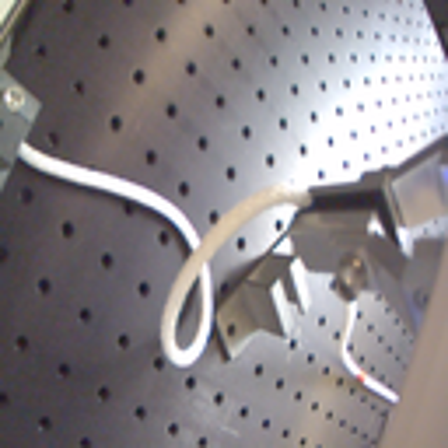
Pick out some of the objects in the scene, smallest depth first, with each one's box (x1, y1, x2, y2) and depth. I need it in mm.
thin white wire: [18, 144, 214, 364]; 175 mm
metal bracket: [217, 245, 312, 357]; 214 mm

